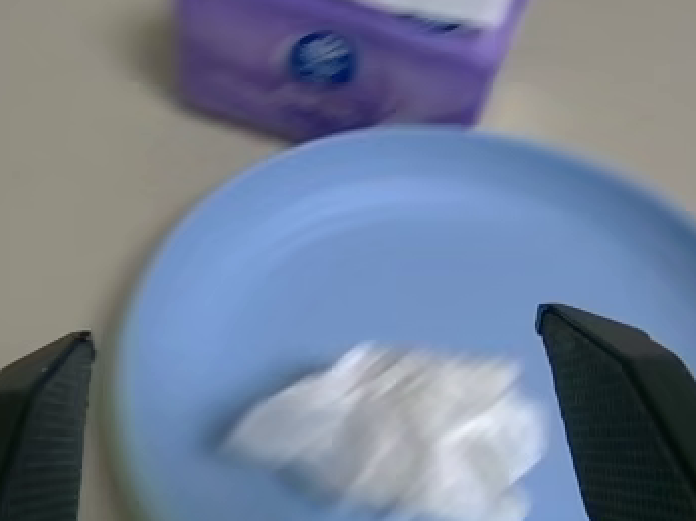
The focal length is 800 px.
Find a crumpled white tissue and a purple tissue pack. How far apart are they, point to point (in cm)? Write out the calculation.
Crumpled white tissue: pixel (409, 433), depth ~ 21.2 cm
Purple tissue pack: pixel (357, 15), depth ~ 27.3 cm
Gap across the image ~ 13.5 cm
Depth gap = 27.3 - 21.2 = 6.1 cm
Straight-line distance = sqrt(gap across the image**2 + depth gap**2) = sqrt(13.5**2 + 6.1**2) = 14.8 cm
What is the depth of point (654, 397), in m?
0.091
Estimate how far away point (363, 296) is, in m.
0.265
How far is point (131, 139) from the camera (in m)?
0.310
